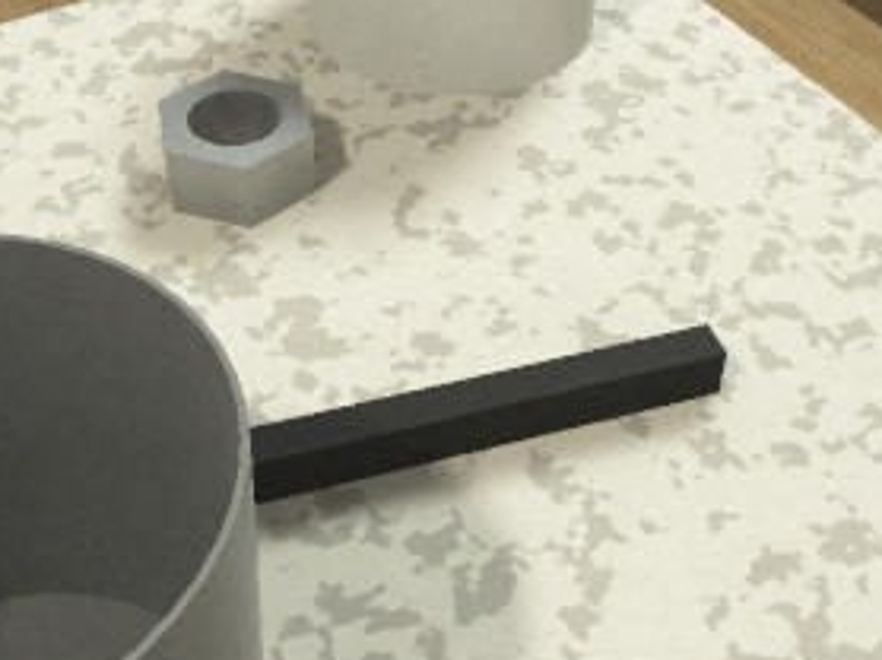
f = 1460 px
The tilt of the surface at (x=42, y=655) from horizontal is 0 degrees.
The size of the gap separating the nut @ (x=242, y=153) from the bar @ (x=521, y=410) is 7.9cm.
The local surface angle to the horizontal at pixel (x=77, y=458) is 88 degrees.
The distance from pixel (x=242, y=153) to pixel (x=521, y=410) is 10.5cm.
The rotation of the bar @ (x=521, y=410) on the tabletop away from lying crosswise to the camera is 18 degrees.
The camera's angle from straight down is 45 degrees.
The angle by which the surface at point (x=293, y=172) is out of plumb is 0 degrees.
